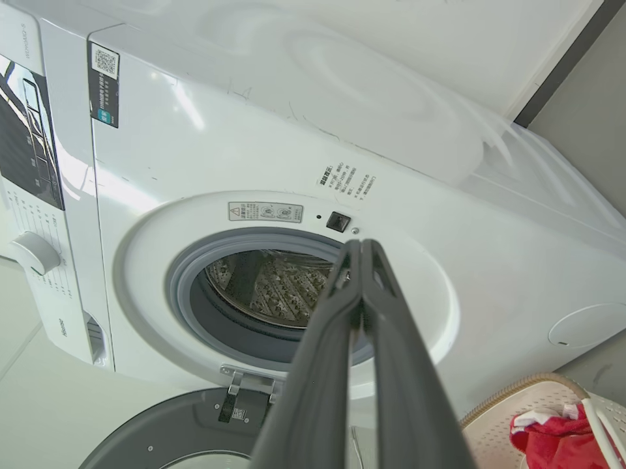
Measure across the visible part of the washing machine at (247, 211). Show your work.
Real span ≈ 87.4 cm
Opposite edges: (8, 211), (616, 211)
Apparent span = 616 - 8 = 608 px
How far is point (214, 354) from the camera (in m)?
0.562
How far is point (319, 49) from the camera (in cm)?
48.5
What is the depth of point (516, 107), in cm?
84.5
